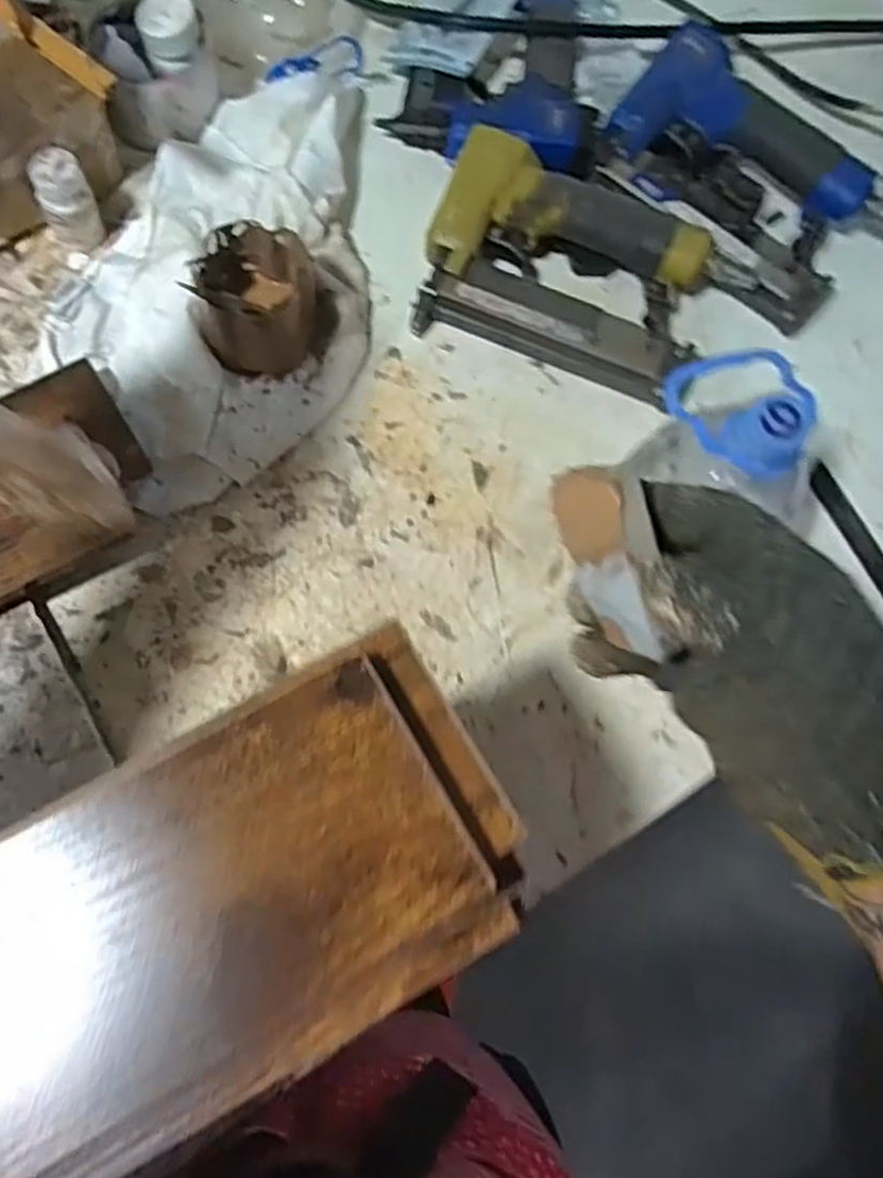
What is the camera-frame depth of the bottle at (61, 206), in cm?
52.5
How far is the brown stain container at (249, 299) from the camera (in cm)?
49.8
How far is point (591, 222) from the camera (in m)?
0.50
